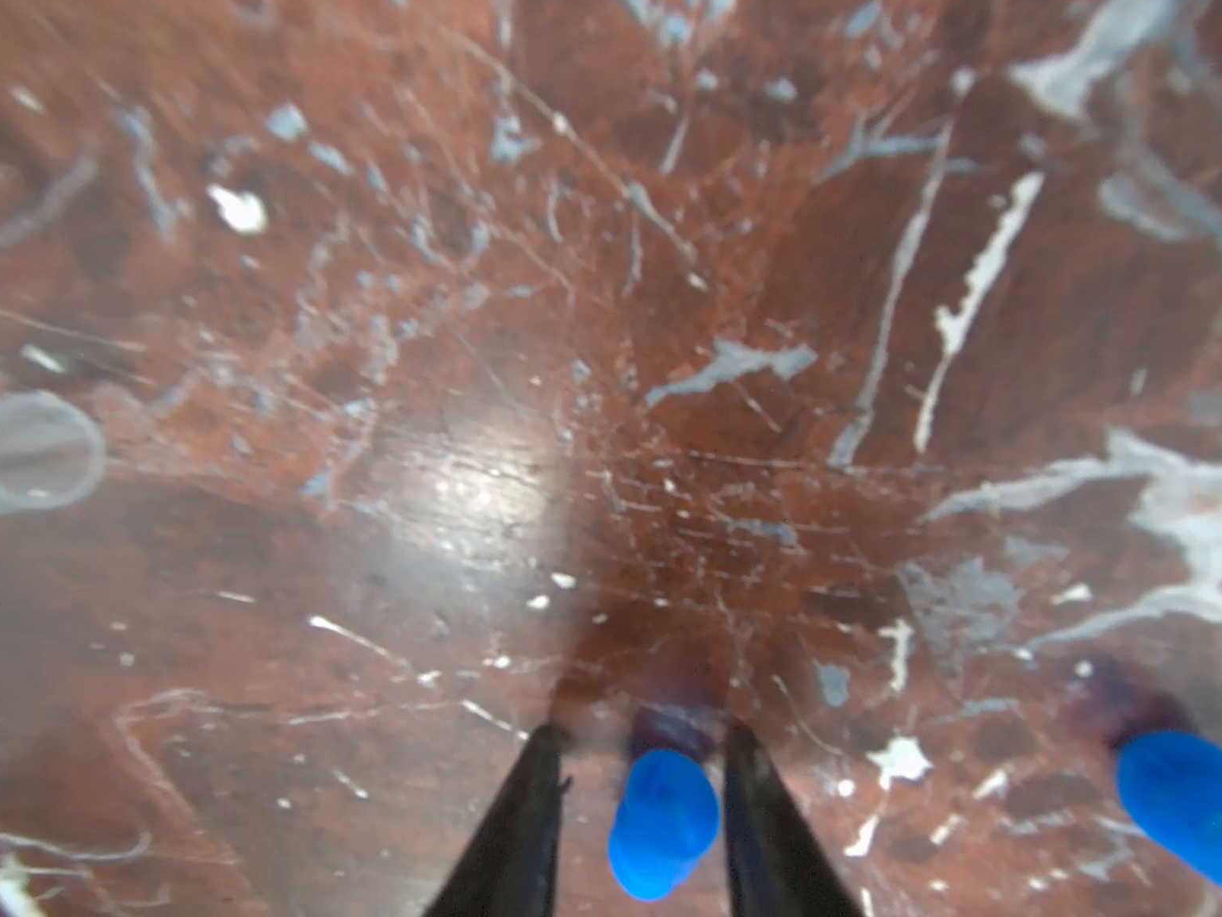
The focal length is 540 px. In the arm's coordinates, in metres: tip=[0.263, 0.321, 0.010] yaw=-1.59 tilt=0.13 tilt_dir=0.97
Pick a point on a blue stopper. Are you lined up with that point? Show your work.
Blue stopper: pixel (1197, 799)
Spot straight below the gripper: (640, 750)
Offset right in the image: about 0.081 m
Offset up in the image: about 0.010 m, ignoring height (the point only appears below the landing spot because of the viewpoint)
Image right, in the arm's axes = (cos(yaw), sin(yaw)) = (cos(-1.59), sin(-1.59)) = (-0.019, -1.000)
Image up, in the arm's axes = (-sin(yaw), cos(yaw)) = (1.000, -0.019)
Move = offset right * image right + offset up * image up = 0.081 * (-0.019, -1.000) + 0.010 * (1.000, -0.019) = (0.008, -0.081) m
Goal = tip + move = (0.263, 0.321) + (0.008, -0.081) = (0.271, 0.240) m
Length of the move = sqrt(0.008^2 + (-0.081)^2) = 0.081 m
Lined up (within 0.02 m)? 0.081 >= 0.02, so no
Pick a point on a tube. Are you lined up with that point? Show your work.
Tube: pixel (7, 455)
Spot straight below the gripper: (640, 750)
Offset right in the image: about -0.103 m
Offset up in the image: about 0.047 m
Image right, in the arm's axes = (cos(yaw), sin(yaw)) = (cos(-1.59), sin(-1.59)) = (-0.019, -1.000)
Image up, in the arm's axes = (-sin(yaw), cos(yaw)) = (1.000, -0.019)
Move = offset right * image right + offset up * image up = -0.103 * (-0.019, -1.000) + 0.047 * (1.000, -0.019) = (0.049, 0.102) m
Goal = tip + move = (0.263, 0.321) + (0.049, 0.102) = (0.312, 0.423) m
Length of the move = sqrt(0.049^2 + 0.102^2) = 0.113 m
Lined up (within 0.02 m)? 0.113 >= 0.02, so no
